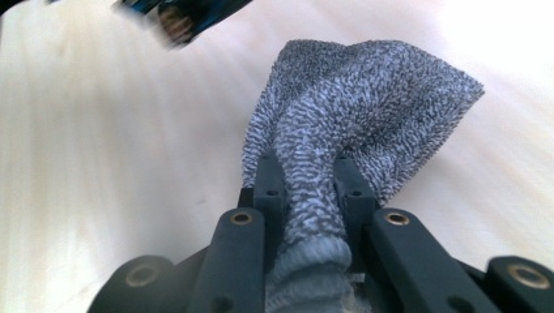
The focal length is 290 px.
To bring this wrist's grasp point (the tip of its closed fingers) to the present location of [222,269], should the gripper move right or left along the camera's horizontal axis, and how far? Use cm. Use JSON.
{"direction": "left", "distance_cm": 1.9}

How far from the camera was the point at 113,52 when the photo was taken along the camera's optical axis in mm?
285

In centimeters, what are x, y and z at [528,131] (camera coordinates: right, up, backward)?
(15.8, 1.6, -17.7)

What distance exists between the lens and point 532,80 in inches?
7.72

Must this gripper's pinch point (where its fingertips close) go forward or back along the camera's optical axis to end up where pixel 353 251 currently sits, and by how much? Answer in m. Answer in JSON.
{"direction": "back", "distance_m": 0.034}

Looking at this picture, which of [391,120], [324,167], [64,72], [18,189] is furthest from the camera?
[64,72]

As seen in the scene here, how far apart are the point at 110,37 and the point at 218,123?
0.621 feet

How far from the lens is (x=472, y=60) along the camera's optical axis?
21.4 centimetres

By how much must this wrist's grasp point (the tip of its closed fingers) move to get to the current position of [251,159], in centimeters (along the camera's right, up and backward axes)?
(-2.0, 0.5, -1.1)

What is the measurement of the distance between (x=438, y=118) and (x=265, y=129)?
0.07 meters

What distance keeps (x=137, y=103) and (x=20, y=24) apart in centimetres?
25.0

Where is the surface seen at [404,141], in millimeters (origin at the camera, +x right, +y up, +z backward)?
(53, 6, -117)

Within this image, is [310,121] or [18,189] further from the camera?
[18,189]

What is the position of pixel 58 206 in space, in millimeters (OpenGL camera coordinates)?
(-152, -35, -196)

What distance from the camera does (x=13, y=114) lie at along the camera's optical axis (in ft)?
0.84

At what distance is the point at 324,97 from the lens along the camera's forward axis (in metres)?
0.10

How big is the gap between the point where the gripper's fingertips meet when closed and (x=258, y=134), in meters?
0.03

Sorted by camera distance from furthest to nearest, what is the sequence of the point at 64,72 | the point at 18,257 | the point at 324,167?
the point at 64,72 > the point at 18,257 > the point at 324,167

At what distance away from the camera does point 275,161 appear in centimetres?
9.5

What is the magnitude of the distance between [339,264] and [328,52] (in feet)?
0.32

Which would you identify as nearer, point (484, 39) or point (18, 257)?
point (18, 257)

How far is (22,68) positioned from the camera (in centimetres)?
29.3

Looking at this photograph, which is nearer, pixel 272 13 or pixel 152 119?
pixel 152 119

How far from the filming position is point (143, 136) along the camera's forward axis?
21.9 cm

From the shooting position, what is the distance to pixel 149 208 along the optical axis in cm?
18.5

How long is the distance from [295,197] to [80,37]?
348 millimetres

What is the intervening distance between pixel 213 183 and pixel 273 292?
11.8 centimetres
